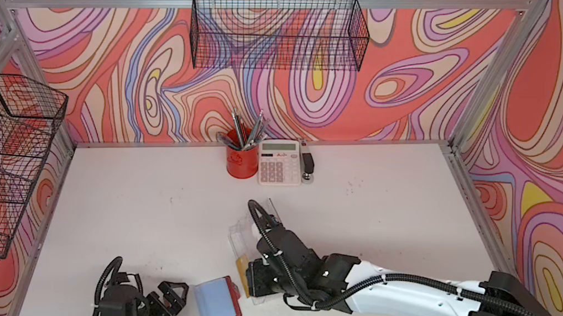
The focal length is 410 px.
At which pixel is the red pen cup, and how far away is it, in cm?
(240, 164), 111.0 cm
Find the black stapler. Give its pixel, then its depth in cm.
(308, 164), 113.2 cm
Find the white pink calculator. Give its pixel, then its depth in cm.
(279, 161), 117.6 cm
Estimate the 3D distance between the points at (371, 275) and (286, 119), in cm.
73.3
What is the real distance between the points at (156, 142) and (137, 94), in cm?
18.1
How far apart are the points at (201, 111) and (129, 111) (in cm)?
21.1
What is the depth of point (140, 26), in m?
0.999
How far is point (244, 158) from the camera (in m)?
1.106
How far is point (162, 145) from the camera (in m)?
1.275
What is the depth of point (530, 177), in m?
0.964
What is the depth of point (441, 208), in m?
1.096
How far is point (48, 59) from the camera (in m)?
1.042
